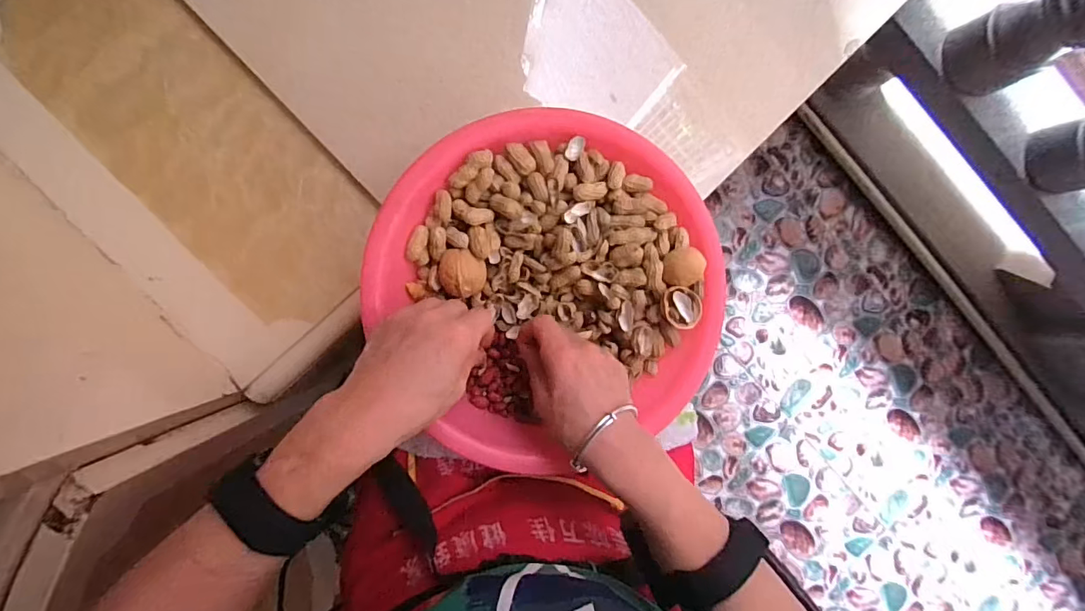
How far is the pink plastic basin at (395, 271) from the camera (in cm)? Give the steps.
Edges: (541, 106), (541, 475)
Real size ≈ 29.4 cm
Apparent size = 475 - 106 = 369 px
Focal length ≈ 490 px
Distance = focal length × real size / apparent size = 490 × 29.4 / 369 = 39.0 cm
